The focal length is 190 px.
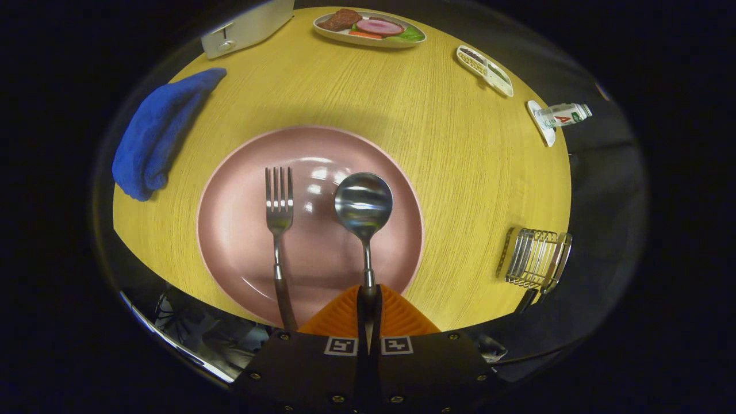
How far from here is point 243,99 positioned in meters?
0.138

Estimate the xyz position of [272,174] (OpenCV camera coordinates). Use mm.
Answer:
(-88, -41, 147)

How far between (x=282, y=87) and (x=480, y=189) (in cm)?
29.1

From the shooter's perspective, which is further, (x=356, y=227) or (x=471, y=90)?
(x=471, y=90)

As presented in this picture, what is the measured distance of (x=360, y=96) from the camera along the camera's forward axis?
0.574ft

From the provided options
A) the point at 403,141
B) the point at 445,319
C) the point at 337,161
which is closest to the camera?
the point at 337,161

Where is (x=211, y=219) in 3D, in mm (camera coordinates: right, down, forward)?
(-143, 5, 122)

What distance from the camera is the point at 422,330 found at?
77 millimetres

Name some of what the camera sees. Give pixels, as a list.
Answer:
- small bottle (562, 114)

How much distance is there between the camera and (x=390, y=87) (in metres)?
0.184

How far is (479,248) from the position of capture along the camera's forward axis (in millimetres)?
227

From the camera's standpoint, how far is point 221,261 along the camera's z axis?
0.128 meters

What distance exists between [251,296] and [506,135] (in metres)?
0.445

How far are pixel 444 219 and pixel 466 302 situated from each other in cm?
15.4

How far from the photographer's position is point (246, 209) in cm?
14.4

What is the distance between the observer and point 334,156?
0.518 feet

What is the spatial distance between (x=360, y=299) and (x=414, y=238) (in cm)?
8.2

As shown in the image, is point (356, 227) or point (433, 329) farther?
point (356, 227)
